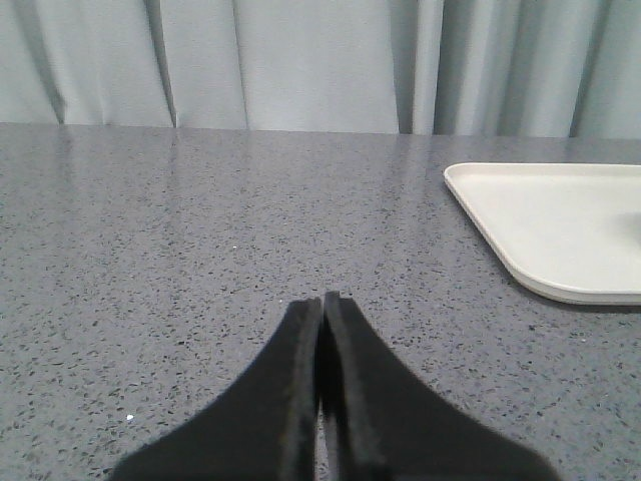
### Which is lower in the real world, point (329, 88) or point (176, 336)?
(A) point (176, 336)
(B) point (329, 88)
(A)

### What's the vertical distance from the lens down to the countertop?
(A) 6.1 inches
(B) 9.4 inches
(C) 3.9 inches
(A)

